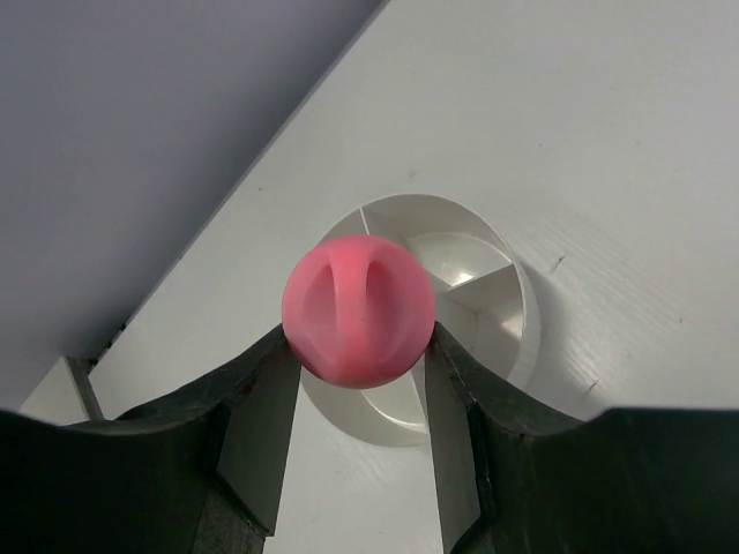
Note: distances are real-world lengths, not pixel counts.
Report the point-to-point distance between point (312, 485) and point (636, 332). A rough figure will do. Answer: Around 10 inches
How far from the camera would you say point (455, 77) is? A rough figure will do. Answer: Around 15 inches
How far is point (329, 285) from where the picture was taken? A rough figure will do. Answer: Around 5 inches
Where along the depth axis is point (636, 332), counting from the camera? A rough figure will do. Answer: Around 11 inches
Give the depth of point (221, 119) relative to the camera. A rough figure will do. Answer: Around 18 inches
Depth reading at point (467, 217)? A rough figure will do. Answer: Around 10 inches
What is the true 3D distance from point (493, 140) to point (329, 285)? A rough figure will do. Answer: Around 11 inches
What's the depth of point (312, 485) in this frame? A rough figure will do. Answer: Around 14 inches
